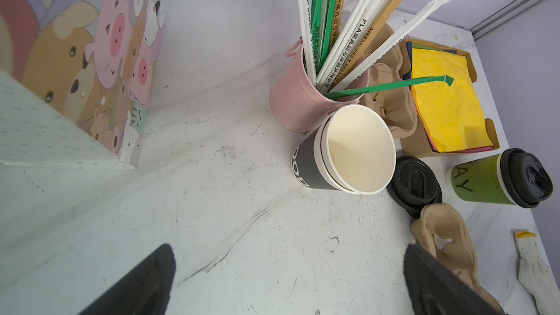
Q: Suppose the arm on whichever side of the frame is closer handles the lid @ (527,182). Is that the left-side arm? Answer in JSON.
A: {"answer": "no"}
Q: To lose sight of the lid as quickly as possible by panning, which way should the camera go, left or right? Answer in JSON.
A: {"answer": "left"}
